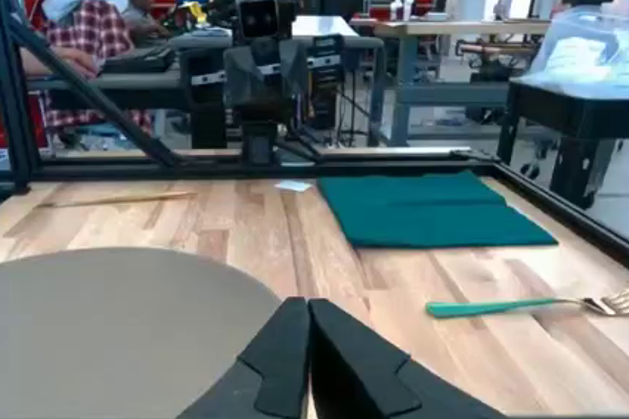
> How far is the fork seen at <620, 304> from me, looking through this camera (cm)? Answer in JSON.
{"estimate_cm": 41.5}
